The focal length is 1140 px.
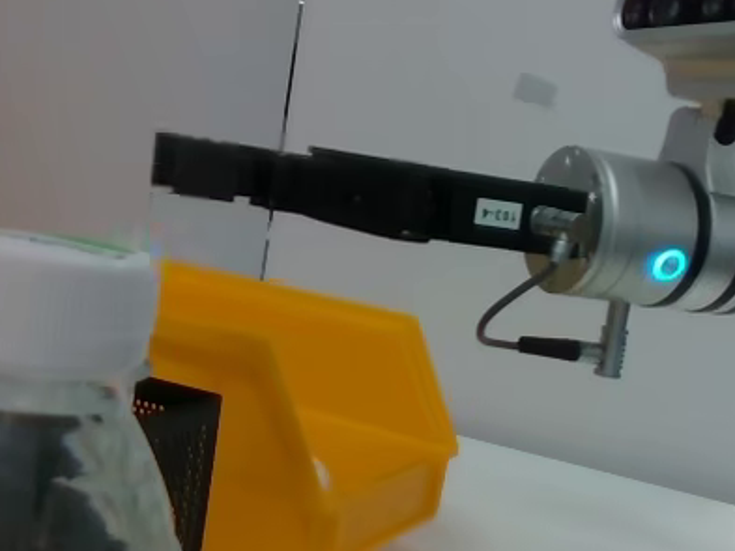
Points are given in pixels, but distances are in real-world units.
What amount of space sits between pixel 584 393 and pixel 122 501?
0.691 m

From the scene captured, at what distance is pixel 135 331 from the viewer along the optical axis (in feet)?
0.589

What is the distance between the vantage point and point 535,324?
2.791ft

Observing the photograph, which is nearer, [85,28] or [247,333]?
[247,333]

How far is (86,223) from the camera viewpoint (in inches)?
27.95

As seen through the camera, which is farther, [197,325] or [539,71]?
[539,71]

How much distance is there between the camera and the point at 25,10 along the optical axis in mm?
632

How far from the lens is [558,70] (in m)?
0.834

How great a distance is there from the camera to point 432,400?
1.859ft

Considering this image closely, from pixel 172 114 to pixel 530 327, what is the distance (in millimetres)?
301

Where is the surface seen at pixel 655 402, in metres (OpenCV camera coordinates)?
(0.211, 0.094, 0.824)

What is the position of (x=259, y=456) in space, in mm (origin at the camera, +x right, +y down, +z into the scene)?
(-44, 73, 461)

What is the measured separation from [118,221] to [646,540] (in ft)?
1.255

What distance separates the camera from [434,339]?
34.57 inches

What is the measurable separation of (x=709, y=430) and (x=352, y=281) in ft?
0.966

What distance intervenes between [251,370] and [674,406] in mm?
456

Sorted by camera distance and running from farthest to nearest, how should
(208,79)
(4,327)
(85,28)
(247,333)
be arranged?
(208,79)
(85,28)
(247,333)
(4,327)

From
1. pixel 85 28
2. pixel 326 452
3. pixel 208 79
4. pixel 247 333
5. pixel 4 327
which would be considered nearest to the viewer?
pixel 4 327

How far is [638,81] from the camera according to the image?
81.6 cm

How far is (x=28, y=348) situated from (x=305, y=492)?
0.292m

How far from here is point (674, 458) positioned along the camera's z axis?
0.822m

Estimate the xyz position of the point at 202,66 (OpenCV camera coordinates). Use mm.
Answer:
(-111, -142, 792)
